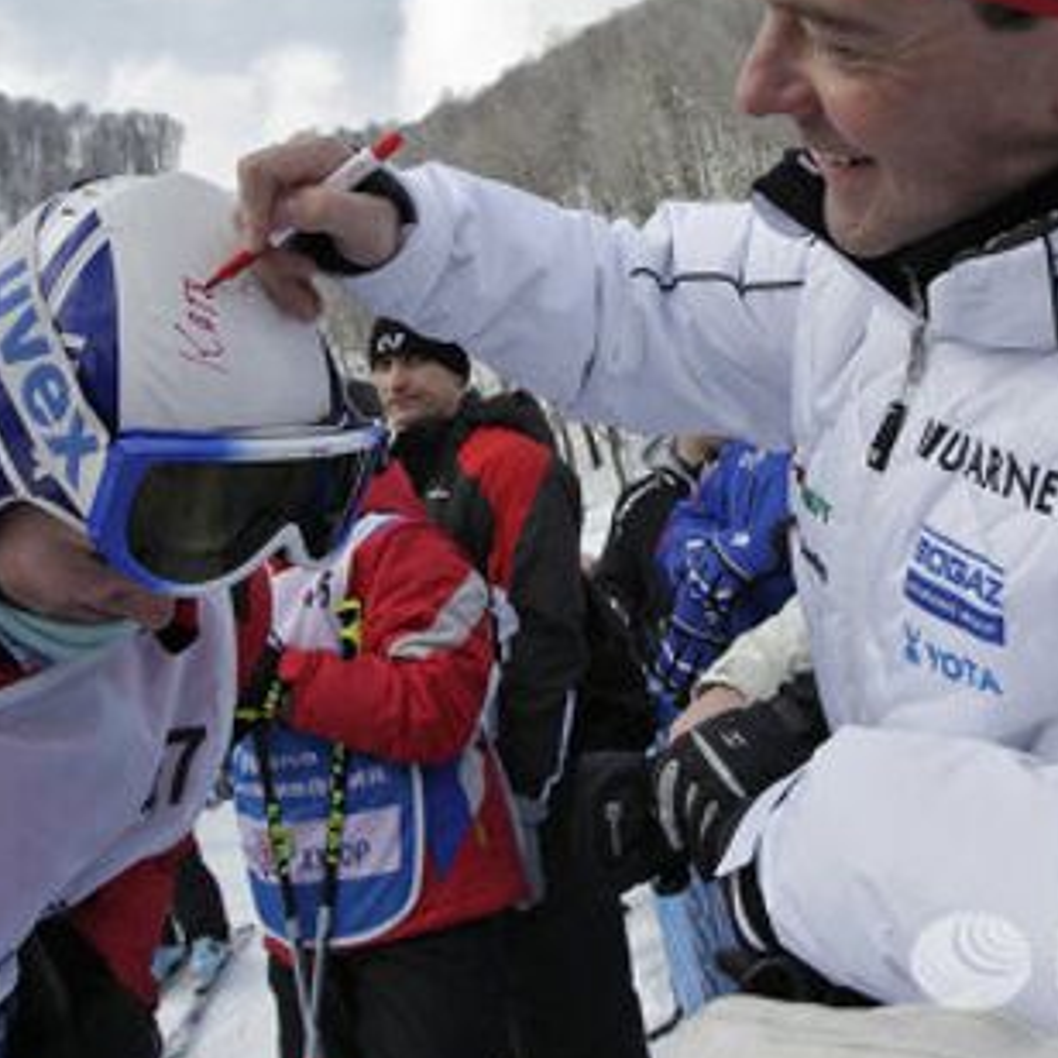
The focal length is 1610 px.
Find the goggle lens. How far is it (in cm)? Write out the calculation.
Position in the image: (238, 513)
Endpoints: (125, 537), (358, 489)
Size in pixels = sqrt((358 - 125)^2 + (537 - 489)^2) = 238 px
Physical size: about 14.3 cm
Distance from the camera = focal length * physical size / size in pixels = 1610 * 14.3 / 238 = 96.7 cm
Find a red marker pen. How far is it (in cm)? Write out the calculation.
Position in the image: (328, 183)
Endpoints: (207, 290), (400, 135)
Size in pixels = sqrt((400 - 207)^2 + (290 - 135)^2) = 248 px
Physical size: about 14.8 cm
Distance from the camera = focal length * physical size / size in pixels = 1610 * 14.8 / 248 = 96.1 cm
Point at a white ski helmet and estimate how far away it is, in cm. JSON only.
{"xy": [135, 393], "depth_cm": 90.3}
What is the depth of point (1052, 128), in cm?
75.9
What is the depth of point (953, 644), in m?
0.74
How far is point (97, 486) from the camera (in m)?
0.90
